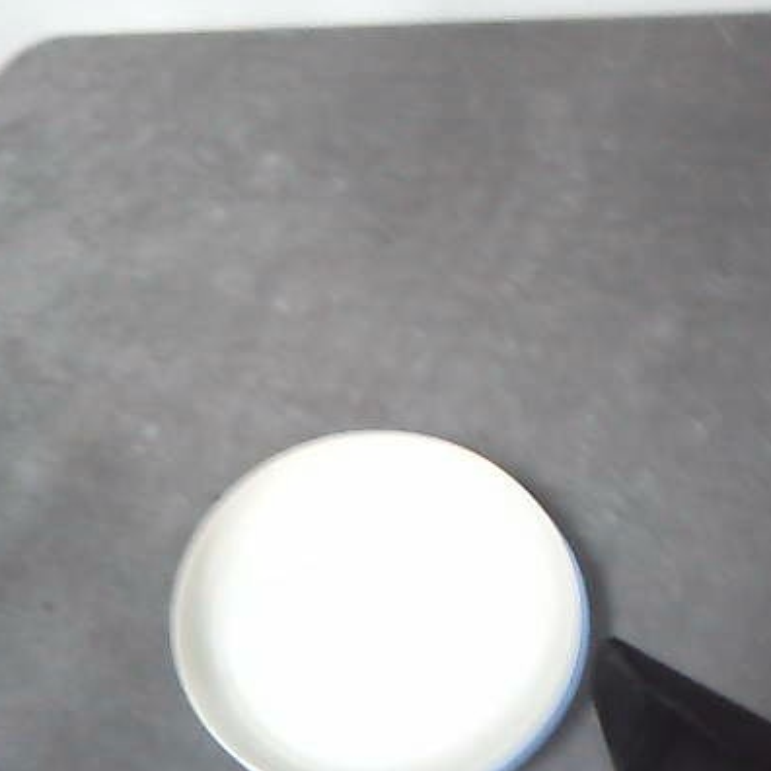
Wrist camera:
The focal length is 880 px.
In this image, the white plate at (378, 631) sits on the gripper's right.
In the pointing direction, the distance still to close between the jaws and the white plate is 29.0 centimeters.
